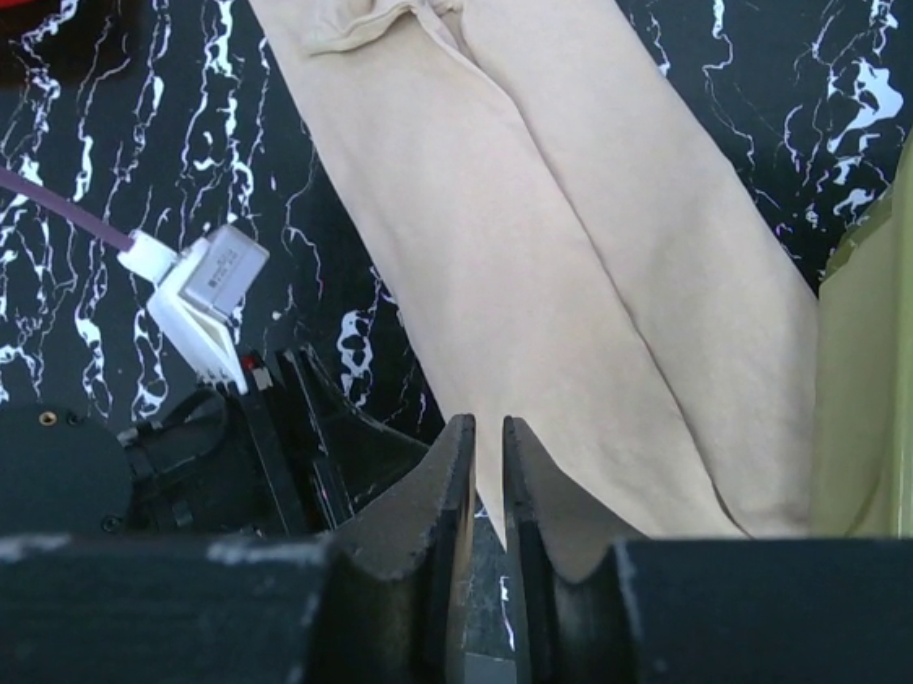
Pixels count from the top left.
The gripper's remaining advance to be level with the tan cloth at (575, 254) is 21 cm.
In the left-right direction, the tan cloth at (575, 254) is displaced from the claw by 5 cm to the right.
